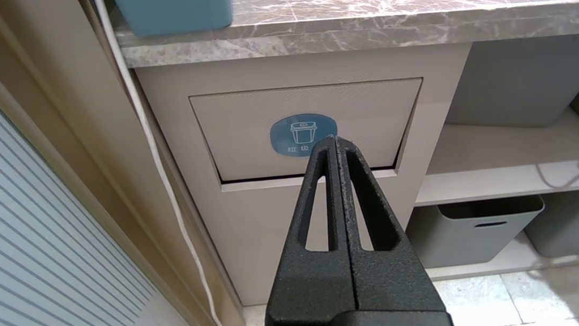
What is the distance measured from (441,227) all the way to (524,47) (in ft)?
1.40

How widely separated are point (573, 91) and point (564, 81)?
42 mm

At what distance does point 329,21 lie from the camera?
0.34 m

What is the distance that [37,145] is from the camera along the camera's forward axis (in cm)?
35.9

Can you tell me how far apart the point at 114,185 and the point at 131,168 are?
34 millimetres

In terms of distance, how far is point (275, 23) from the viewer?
0.34 m

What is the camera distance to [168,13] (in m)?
0.31

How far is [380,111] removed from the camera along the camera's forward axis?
1.606 ft

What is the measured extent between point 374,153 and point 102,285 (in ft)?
1.45

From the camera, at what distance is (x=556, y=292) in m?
0.97

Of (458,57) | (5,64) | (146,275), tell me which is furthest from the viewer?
(146,275)

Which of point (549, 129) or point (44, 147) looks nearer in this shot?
point (44, 147)

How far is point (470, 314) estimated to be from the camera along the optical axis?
3.145 feet

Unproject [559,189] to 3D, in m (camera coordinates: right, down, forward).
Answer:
(0.567, 0.055, 0.700)

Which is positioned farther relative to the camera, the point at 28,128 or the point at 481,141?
the point at 481,141

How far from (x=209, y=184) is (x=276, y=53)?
28.8 cm

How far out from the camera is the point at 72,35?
32.1 cm

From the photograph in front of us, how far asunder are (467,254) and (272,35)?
0.88 metres

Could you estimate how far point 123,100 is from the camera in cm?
38.2

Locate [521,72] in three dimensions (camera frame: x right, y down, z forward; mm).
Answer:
(473, -185, 682)

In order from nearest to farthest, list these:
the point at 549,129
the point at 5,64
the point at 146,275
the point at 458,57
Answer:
the point at 5,64, the point at 458,57, the point at 146,275, the point at 549,129

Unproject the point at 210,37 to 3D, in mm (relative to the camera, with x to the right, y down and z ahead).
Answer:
(-77, -122, 341)

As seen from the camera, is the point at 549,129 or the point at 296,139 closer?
the point at 296,139
